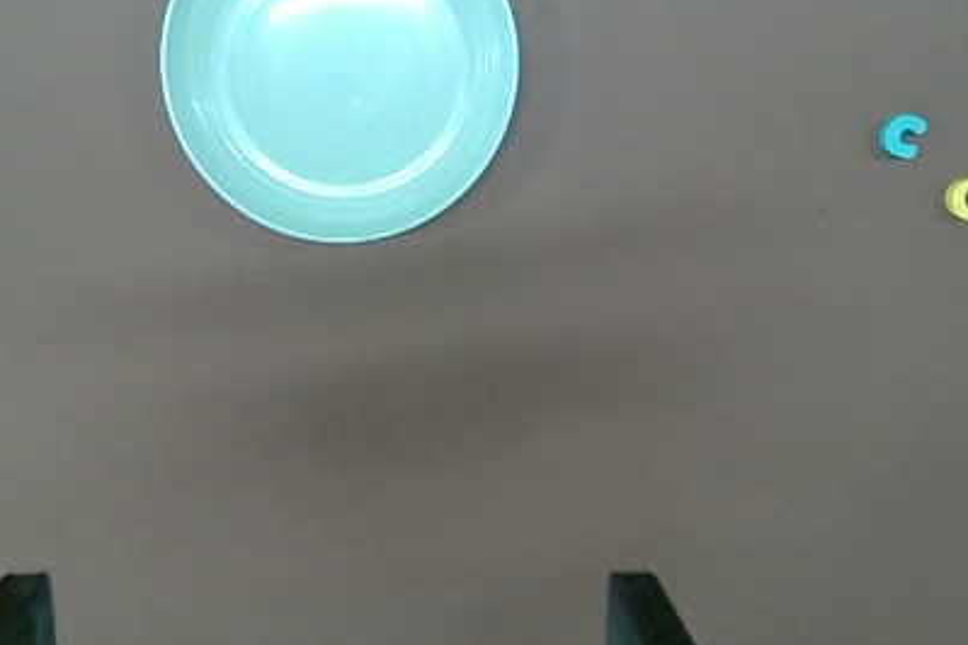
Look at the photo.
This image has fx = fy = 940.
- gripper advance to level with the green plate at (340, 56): 384mm
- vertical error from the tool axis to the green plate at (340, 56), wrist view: up 132mm
